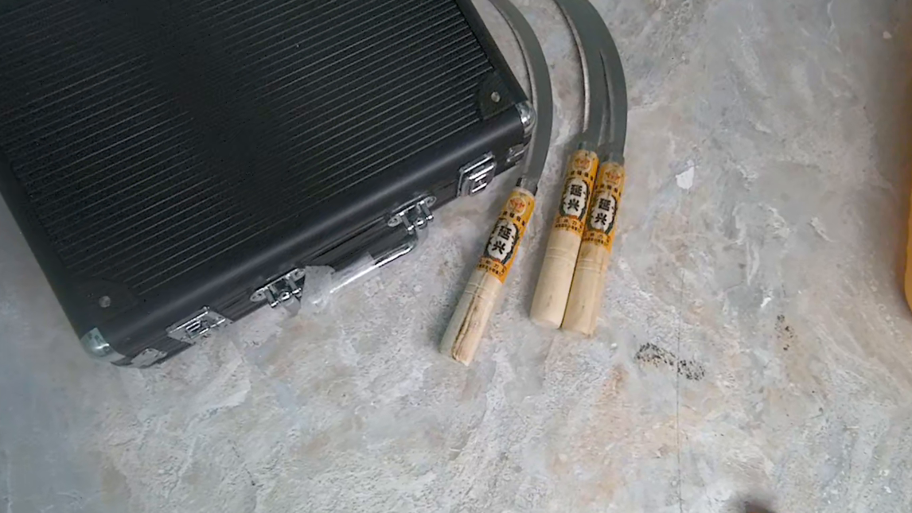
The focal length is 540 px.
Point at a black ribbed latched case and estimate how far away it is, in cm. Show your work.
Position in the image: (230, 103)
Edge pixels: (10, 208), (469, 3)
Apparent size = √((469 − 10)² + (208 − 3)²) = 503 px
Real size ≈ 29.0 cm
Distance = focal length × real size / apparent size = 540 × 29.0 / 503 = 31.1 cm
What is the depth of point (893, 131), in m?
0.473
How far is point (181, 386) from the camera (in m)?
0.353
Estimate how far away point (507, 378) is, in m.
0.389
